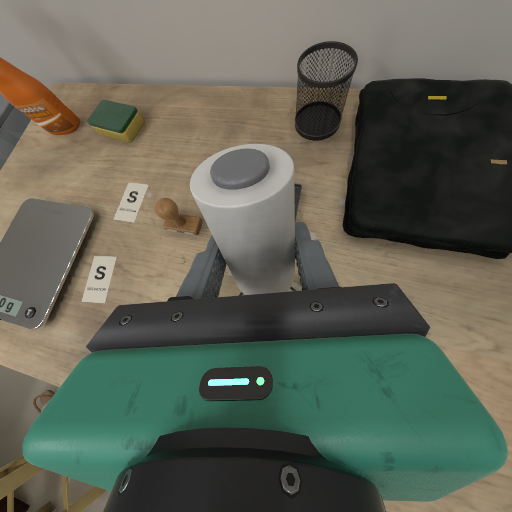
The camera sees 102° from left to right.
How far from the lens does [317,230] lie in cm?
32.5

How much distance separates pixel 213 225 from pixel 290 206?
0.04m

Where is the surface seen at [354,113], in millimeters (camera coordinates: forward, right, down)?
(376, 180, -260)

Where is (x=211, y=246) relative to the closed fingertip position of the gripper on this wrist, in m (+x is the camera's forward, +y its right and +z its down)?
(-0.022, -0.033, 0.008)

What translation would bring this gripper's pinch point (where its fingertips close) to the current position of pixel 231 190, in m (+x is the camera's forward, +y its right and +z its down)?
(-0.071, -0.014, -0.015)

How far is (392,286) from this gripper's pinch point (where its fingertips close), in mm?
105

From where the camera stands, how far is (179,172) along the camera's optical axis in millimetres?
395

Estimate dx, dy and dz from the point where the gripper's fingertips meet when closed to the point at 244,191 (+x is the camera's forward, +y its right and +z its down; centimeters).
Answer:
(-7.3, -0.8, -1.4)

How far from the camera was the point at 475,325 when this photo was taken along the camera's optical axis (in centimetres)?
26.2

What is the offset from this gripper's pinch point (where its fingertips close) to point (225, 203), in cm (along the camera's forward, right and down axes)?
(-7.6, -1.6, -0.8)

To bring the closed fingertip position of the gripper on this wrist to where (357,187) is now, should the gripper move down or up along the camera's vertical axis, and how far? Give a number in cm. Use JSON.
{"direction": "up", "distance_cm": 8.2}

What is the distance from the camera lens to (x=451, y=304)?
0.27 meters

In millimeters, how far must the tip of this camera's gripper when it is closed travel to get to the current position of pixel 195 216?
214

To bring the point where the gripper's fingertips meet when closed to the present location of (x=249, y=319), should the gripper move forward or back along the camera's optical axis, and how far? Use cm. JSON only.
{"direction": "back", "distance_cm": 9.4}

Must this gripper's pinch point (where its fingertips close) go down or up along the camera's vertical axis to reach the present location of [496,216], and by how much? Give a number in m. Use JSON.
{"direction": "up", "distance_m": 0.034}

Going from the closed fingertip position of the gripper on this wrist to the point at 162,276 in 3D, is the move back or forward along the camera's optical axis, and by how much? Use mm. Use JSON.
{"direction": "forward", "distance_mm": 176}

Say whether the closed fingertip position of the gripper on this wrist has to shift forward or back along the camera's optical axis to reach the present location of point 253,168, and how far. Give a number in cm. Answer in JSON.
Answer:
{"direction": "back", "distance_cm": 7.1}

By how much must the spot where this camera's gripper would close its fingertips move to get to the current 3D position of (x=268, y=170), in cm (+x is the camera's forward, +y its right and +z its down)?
(-6.8, 0.3, -2.5)

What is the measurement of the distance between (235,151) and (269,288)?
0.297 ft

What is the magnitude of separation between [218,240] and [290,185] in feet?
0.16
